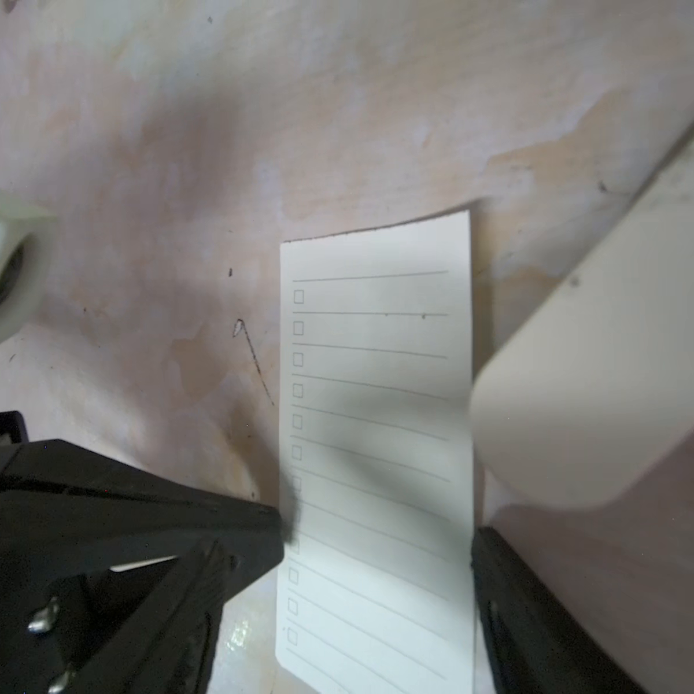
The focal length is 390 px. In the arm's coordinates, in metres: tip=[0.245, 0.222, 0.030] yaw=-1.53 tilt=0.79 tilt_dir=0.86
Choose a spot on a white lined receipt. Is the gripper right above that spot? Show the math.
White lined receipt: pixel (375, 582)
Going straight down, the gripper lands at: (398, 525)
Offset right in the picture ≈ -0.008 m
Offset up in the picture ≈ -0.019 m
Picture right, in the arm's axes = (cos(yaw), sin(yaw)) = (cos(-1.53), sin(-1.53)) = (0.041, -0.999)
Picture up, in the arm's axes = (-sin(yaw), cos(yaw)) = (0.999, 0.041)
Move = offset right · picture right + offset up · picture up = -0.008 · (0.041, -0.999) + (-0.019) · (0.999, 0.041) = (-0.019, 0.007) m
Target = tip + move = (0.245, 0.222) + (-0.019, 0.007) = (0.226, 0.229) m
Distance to move = √((-0.019)² + 0.007²) = 0.02025 m
Lined up (within 0.02 m)? 0.02025 ≥ 0.02, so no
